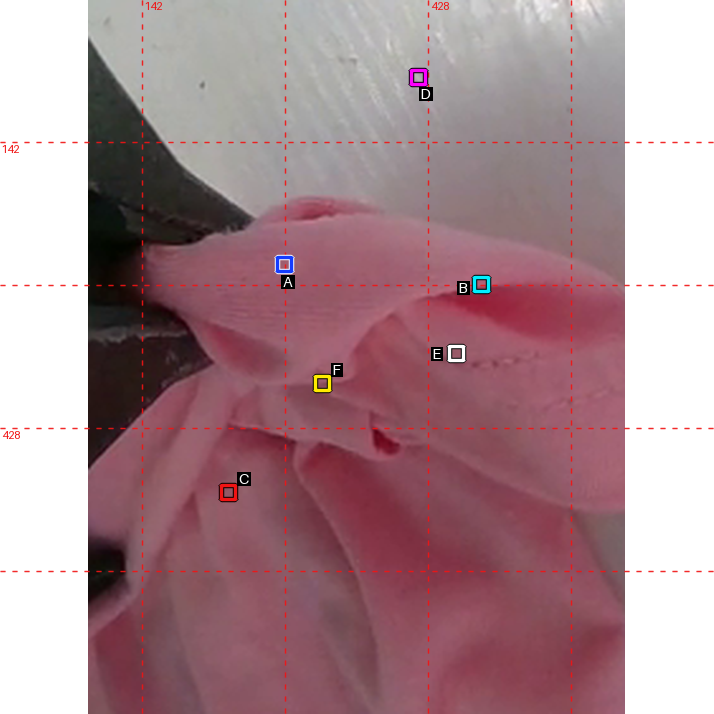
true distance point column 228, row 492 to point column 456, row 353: 0.063m
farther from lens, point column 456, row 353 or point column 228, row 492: Point column 228, row 492
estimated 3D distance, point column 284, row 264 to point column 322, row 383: 0.022m
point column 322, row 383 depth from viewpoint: 0.141m
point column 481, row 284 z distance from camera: 0.123m
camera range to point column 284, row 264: 0.125m
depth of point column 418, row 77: 0.142m
